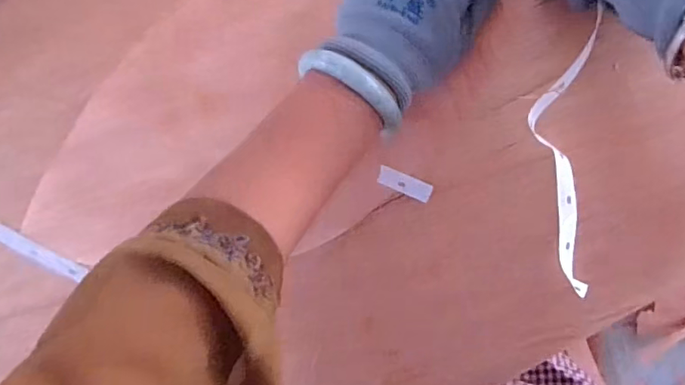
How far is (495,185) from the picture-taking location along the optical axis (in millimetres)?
368

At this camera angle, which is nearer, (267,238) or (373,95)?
(267,238)

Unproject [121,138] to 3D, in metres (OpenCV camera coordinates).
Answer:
(-0.155, -0.039, 0.401)

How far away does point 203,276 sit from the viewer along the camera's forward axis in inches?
9.67

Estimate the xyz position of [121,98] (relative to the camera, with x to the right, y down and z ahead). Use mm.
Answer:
(-155, -67, 399)

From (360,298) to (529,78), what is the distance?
20.1cm

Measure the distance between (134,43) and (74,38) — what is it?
0.141 feet

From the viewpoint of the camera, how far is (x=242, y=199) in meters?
0.268

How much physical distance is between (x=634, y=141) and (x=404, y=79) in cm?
16.9

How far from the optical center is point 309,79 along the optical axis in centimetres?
31.1

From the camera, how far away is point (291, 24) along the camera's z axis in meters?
0.370

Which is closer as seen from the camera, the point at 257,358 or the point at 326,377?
the point at 257,358

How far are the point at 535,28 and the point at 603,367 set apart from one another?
41.25 inches

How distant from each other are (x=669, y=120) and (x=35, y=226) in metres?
0.467

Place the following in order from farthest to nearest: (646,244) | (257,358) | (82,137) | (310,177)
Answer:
(82,137) → (646,244) → (310,177) → (257,358)

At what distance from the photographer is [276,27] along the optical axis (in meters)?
0.373

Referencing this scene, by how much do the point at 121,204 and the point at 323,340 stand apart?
17.8 centimetres

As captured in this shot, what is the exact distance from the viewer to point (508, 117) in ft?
1.175

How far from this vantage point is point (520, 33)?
0.351 m

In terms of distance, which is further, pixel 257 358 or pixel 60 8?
pixel 60 8

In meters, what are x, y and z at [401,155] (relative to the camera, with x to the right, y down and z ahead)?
(0.042, -0.026, 0.372)

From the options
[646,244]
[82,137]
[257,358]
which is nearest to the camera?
[257,358]

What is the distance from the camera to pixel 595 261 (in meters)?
0.364
